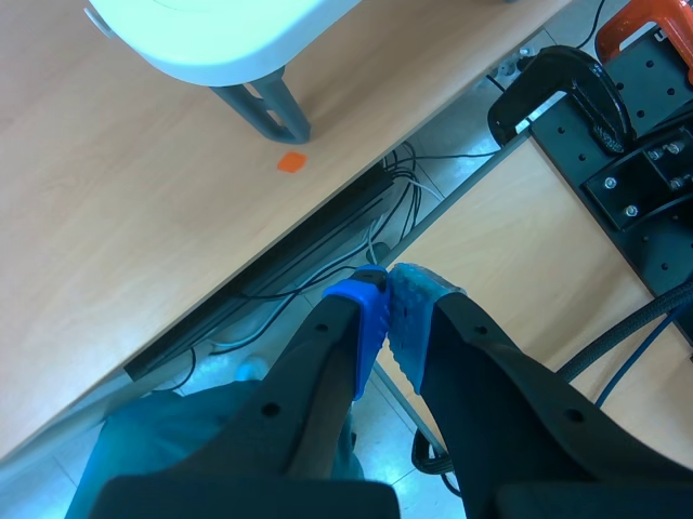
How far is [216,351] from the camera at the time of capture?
44.82 inches

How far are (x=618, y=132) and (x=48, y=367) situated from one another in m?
0.592

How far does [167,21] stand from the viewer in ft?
0.599

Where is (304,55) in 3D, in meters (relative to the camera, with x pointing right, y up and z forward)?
(-0.043, 0.205, 0.407)

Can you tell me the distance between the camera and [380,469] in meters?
1.130

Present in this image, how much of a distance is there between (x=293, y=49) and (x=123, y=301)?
1.115 ft

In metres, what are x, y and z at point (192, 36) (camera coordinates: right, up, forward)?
(-0.069, 0.102, 0.184)

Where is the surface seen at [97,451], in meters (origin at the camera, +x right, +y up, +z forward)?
(-0.389, -0.285, 0.651)

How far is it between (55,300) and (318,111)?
0.334 metres

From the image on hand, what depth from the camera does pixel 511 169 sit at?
1.267 ft

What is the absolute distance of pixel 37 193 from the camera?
436 millimetres

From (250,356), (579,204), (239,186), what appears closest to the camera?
(579,204)

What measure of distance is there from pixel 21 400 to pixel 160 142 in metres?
0.312

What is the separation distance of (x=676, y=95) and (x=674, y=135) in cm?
5.3

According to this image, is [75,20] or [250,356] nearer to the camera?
[75,20]

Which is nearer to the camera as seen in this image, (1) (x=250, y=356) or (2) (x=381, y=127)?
(2) (x=381, y=127)

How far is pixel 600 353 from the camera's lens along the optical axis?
0.365 metres

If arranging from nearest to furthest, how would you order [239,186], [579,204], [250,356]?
[579,204] < [239,186] < [250,356]

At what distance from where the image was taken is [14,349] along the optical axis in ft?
1.456

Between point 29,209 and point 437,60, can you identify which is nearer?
point 437,60

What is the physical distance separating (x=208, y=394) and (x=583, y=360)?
0.628 metres

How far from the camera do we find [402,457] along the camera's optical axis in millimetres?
1123

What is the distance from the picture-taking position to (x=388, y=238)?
41.12 inches
